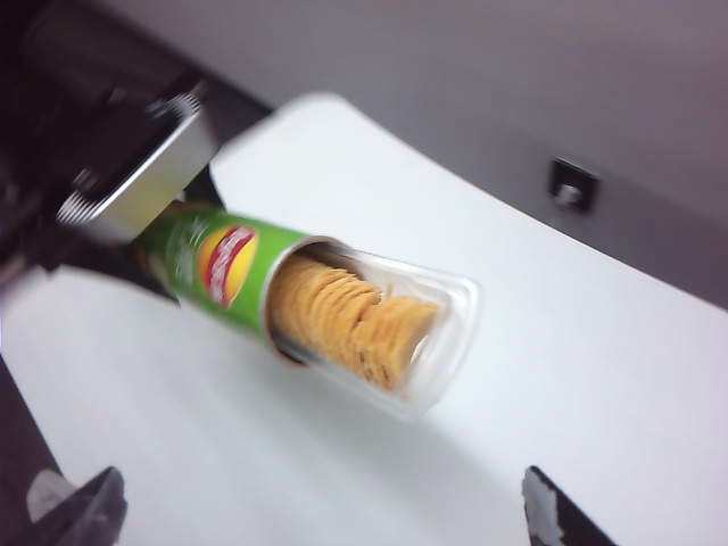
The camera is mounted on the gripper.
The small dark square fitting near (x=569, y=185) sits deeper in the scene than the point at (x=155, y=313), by 39.0 centimeters.
